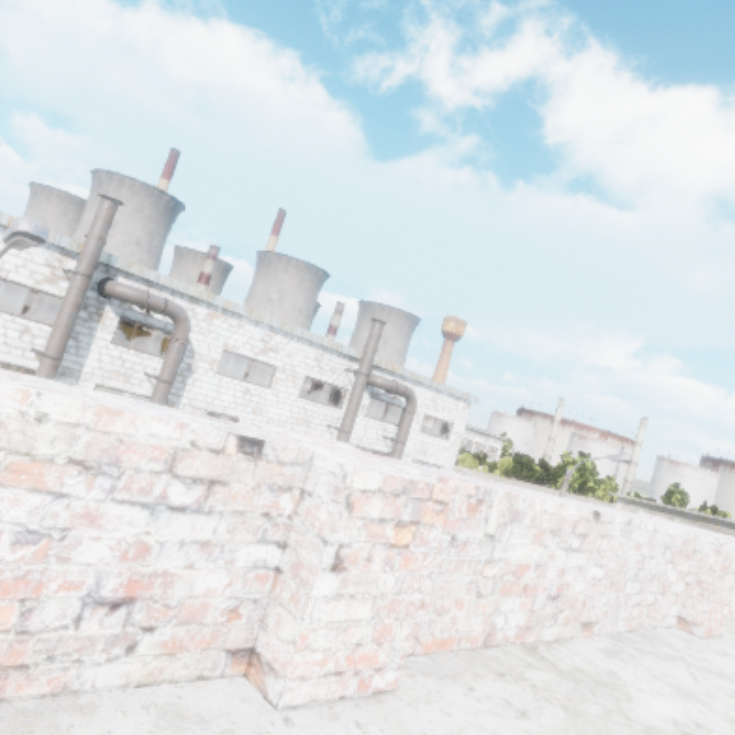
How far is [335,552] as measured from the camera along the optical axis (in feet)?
6.78

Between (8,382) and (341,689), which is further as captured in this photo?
(341,689)

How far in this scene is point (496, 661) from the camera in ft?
10.3

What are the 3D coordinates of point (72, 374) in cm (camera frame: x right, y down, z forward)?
(-1018, 23, 2013)

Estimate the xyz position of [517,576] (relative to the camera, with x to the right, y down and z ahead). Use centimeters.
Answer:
(79, 111, 336)

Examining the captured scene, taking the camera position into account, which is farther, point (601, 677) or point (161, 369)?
point (161, 369)

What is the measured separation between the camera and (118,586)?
176 centimetres

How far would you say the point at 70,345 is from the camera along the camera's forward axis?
19.9m

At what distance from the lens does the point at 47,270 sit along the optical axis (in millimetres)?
18923

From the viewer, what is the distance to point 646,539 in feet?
15.0

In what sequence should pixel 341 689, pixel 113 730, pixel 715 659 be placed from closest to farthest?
pixel 113 730, pixel 341 689, pixel 715 659

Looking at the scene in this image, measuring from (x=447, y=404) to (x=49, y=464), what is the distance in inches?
1333

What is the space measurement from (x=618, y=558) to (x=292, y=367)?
2301 centimetres

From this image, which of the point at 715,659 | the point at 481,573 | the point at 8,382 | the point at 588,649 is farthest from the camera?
the point at 715,659

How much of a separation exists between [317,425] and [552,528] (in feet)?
82.2

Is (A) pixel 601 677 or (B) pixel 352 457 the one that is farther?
(A) pixel 601 677

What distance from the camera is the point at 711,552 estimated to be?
5276 mm

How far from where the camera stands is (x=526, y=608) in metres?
3.49

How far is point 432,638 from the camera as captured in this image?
2.90 m

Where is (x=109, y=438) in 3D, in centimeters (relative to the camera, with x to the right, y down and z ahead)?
(-72, 19, 165)

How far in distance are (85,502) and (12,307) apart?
38.8 m

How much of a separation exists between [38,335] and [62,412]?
66.6 feet

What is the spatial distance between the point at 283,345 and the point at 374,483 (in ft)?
79.7
